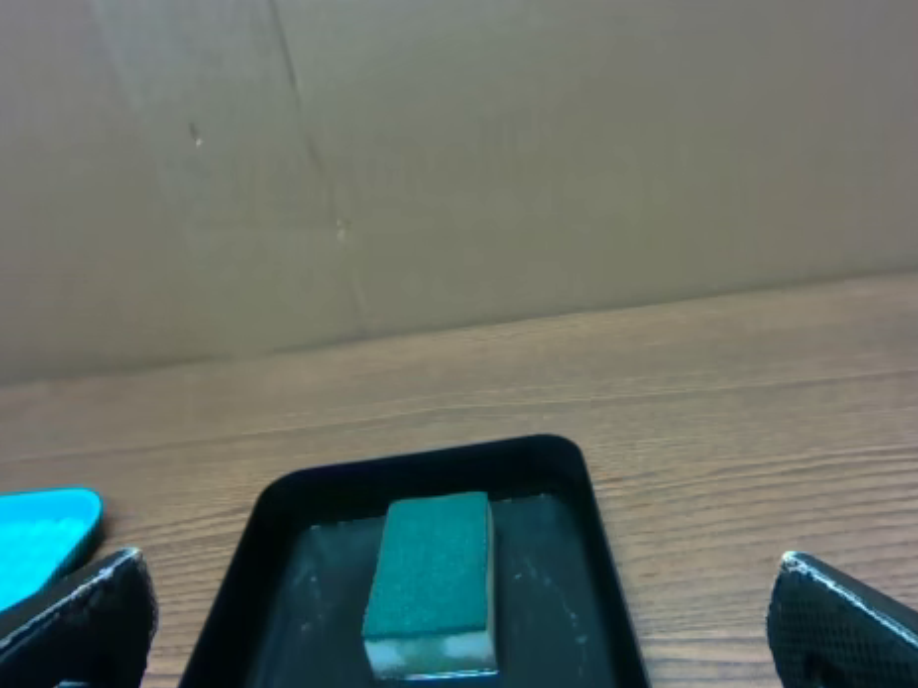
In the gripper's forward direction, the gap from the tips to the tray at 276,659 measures 15.1cm.
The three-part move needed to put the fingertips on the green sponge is 1.3cm left, 15.3cm down and 14.4cm forward.
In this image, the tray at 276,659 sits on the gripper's left.
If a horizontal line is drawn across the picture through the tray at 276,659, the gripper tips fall above it.
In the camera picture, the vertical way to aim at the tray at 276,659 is down.
